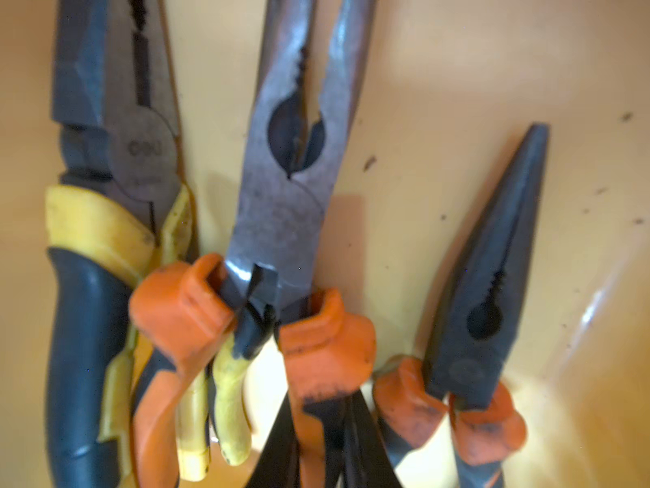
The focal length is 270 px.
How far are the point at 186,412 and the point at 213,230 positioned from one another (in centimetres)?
6.7

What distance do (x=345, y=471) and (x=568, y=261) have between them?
0.072 metres

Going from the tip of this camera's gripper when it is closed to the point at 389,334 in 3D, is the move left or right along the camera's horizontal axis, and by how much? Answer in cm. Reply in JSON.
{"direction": "right", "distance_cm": 2.1}

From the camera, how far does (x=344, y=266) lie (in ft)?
0.278

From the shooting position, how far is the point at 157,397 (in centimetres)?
7.2

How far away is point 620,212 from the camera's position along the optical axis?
0.062m

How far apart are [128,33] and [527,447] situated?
161 mm

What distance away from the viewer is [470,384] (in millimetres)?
76

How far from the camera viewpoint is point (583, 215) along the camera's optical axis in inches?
2.51

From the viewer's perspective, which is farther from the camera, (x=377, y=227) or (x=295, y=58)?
(x=377, y=227)

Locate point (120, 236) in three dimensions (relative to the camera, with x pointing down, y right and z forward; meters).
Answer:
(-0.002, -0.051, 0.069)

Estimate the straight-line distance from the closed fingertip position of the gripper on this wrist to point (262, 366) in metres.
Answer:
0.032

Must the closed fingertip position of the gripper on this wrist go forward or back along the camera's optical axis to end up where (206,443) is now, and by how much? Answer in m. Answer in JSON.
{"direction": "forward", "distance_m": 0.020}

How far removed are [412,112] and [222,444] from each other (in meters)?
0.135

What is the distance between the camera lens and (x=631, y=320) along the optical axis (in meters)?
0.070

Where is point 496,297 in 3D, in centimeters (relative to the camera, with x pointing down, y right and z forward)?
(1.2, 4.1, 6.5)

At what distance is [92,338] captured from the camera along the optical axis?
0.068 meters

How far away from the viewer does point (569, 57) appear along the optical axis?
0.054m

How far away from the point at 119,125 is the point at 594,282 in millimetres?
123

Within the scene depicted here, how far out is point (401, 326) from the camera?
0.294 feet

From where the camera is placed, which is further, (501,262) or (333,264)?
(333,264)

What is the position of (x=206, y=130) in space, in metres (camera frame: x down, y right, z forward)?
(-0.030, -0.034, 0.078)

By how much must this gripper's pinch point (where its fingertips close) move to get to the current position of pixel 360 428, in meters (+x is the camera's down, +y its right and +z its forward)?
(-0.010, 0.007, -0.031)

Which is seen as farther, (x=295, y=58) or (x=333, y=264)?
(x=333, y=264)

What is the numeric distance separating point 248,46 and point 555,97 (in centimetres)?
7.0
